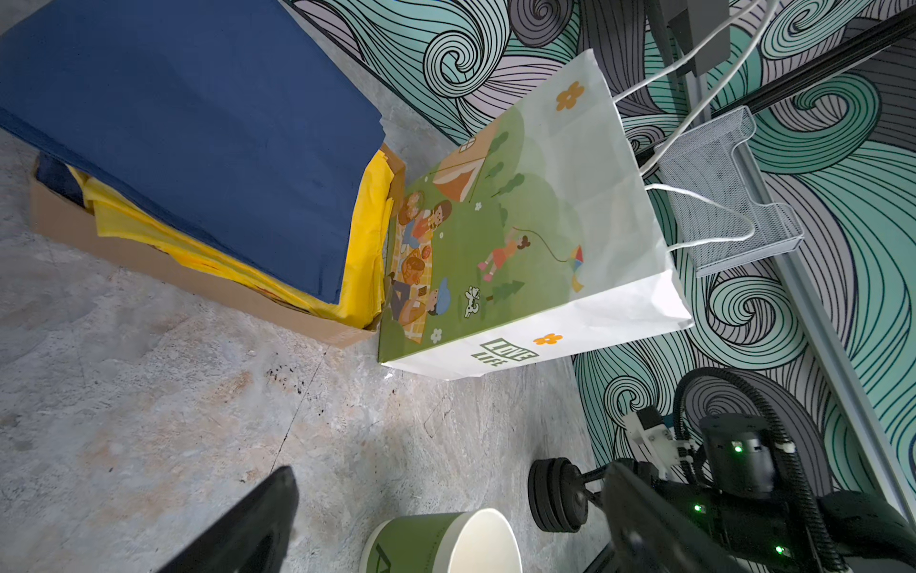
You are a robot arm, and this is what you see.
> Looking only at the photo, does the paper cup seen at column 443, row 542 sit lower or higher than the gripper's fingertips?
Lower.
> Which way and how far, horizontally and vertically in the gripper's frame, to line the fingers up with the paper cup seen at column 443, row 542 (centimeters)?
Left 0.3 centimeters and down 14.9 centimeters.
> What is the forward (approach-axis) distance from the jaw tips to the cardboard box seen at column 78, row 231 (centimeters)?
11.6 centimeters.
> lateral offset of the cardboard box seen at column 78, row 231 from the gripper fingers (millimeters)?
Left 206 millimeters.
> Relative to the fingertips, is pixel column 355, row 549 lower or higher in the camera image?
Lower.
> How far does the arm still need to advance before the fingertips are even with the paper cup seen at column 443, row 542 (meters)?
0.063 meters.
